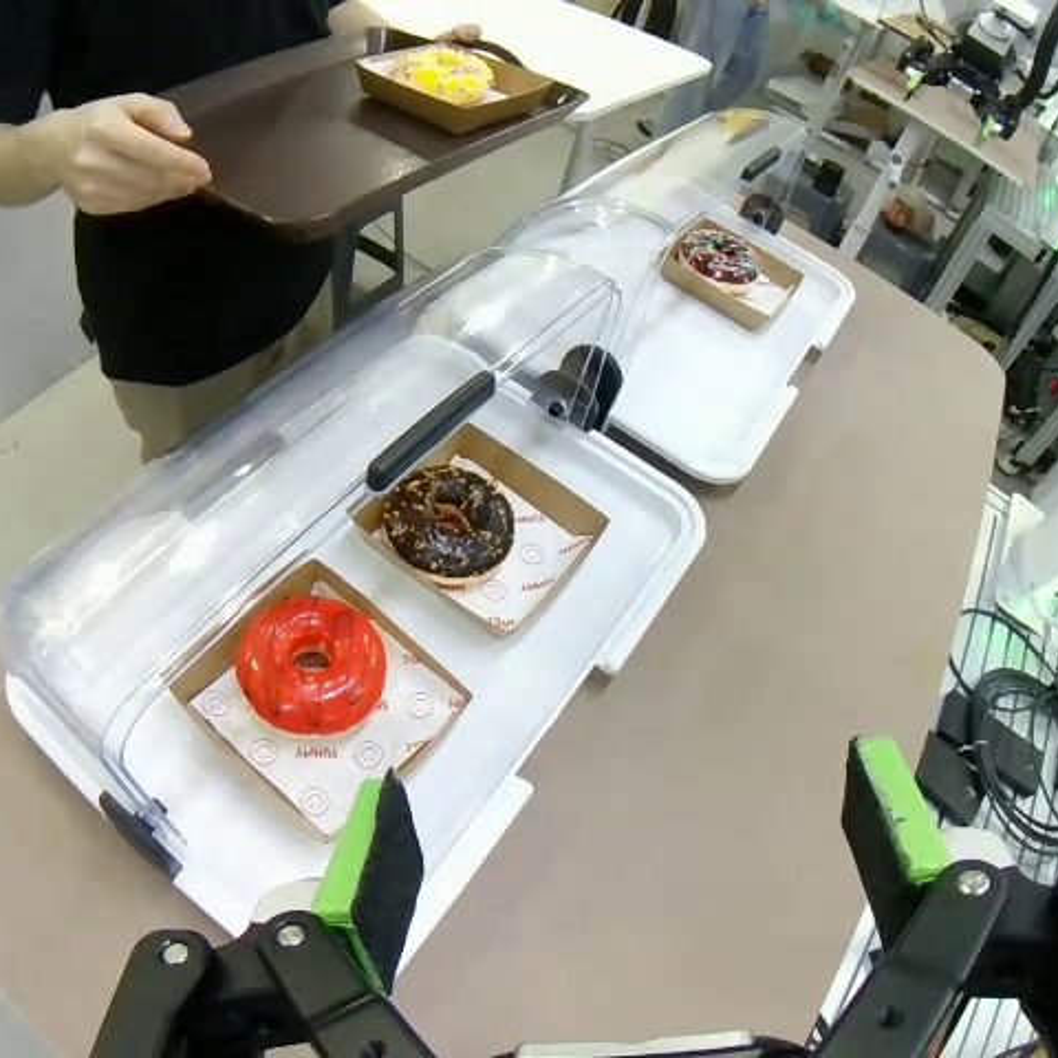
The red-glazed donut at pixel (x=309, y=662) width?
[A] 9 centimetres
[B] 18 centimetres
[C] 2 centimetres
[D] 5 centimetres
A
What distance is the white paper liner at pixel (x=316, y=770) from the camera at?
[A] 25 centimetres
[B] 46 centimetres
B
